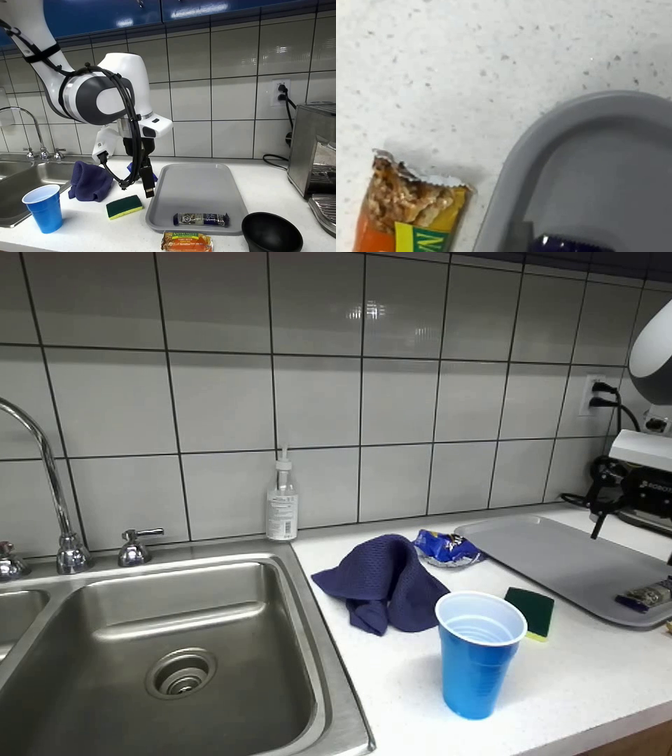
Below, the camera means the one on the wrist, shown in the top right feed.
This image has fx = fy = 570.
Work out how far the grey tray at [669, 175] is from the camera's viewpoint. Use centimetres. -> 28.0 centimetres.
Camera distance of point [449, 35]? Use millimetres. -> 261 millimetres.
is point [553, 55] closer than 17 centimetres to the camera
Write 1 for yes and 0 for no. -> 0
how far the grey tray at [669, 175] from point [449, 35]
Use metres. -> 0.126 metres.
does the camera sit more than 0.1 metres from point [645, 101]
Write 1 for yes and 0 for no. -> 1
